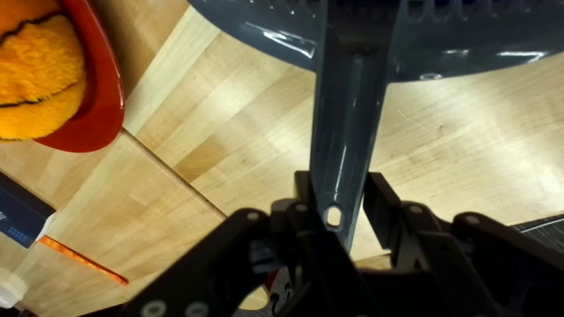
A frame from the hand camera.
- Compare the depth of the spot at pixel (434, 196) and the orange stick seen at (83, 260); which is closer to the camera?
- The nearer one is the spot at pixel (434, 196).
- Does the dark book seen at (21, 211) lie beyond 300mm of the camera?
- Yes
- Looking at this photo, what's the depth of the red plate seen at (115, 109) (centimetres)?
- That's 29.1cm.
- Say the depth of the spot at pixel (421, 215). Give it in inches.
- Around 4.8in.
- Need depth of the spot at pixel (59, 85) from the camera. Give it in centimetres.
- Close to 24.3cm.
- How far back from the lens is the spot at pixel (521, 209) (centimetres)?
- 24.2cm.
